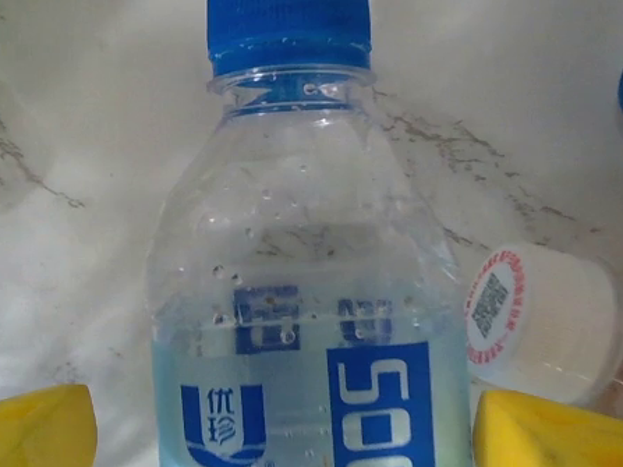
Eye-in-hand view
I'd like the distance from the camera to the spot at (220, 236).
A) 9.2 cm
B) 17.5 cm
A)
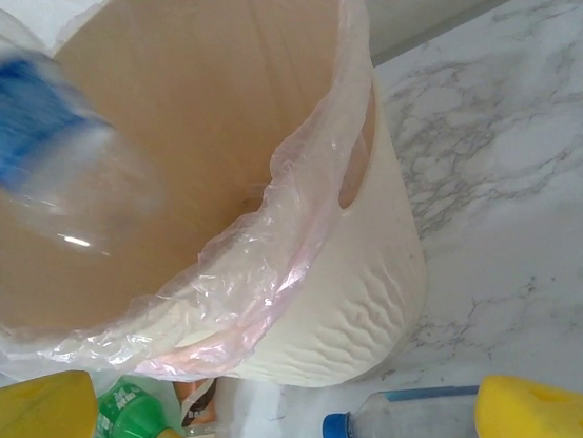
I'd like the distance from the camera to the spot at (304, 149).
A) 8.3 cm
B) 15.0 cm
B)
